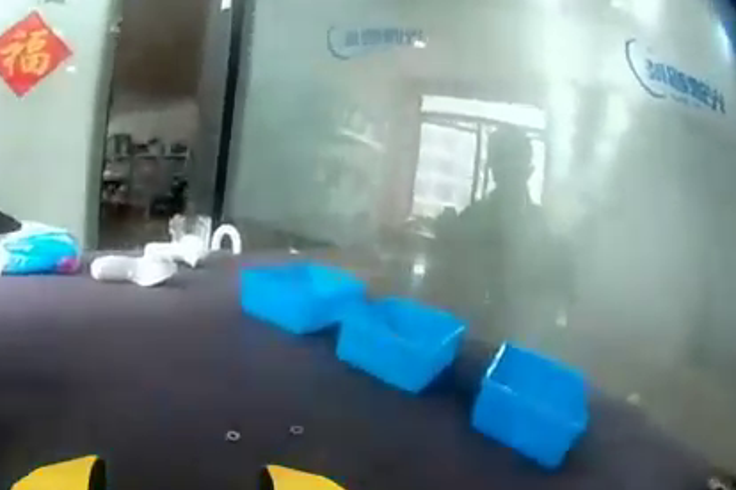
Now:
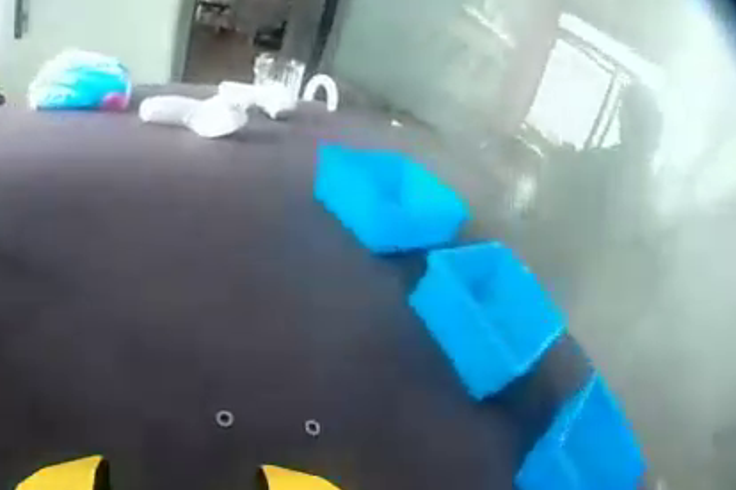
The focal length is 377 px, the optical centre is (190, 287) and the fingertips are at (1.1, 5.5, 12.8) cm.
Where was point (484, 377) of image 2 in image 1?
[414, 378]
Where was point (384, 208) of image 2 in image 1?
[300, 298]
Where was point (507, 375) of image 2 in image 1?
[433, 369]
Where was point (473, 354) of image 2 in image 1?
[398, 364]
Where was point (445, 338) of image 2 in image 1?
[372, 366]
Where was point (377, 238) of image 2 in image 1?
[299, 322]
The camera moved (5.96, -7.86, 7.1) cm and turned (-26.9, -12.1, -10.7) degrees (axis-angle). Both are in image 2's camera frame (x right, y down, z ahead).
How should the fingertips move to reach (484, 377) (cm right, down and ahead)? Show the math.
Same point in image 1: (414, 378)
Lens distortion: significant, but it mostly cancels in the depth
With the camera's turn undone = (414, 378) rotated by (26.9, 12.1, 10.7) degrees = (522, 252)
Parallax in y = 252 − 377 = -125 px
Pixels from centre = 252 − 287 = -35 px
Depth = (focal length × move down − pixels from centre × move ahead) ÷ parallax = (377 × (-7.86) − (-35) × 7.1) ÷ (-125) = (-2963.22 − (-248.5)) ÷ (-125) = -2714.72 ÷ (-125) = 21.7 cm
Right of the camera ≈ 22.4 cm
Down from the camera ≈ 6.8 cm
From the fingertips = (right, down, depth) − fingertips = (22.4, 6.8, 21.7) − (1.1, 5.5, 12.8) = (21.3, 1.3, 8.9) cm
Between the fingers? no
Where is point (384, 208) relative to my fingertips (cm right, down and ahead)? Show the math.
Same point in image 1: (300, 298)
Lens distortion: too large to triangulate
Depth by eye ≈ 30.0 cm
Right of the camera ≈ 17.3 cm
Down from the camera ≈ -7.1 cm
From the fingertips = (right, down, depth) − fingertips = (17.3, -7.1, 30.0) − (1.1, 5.5, 12.8) = (16.2, -12.6, 17.2) cm
Between the fingers? no
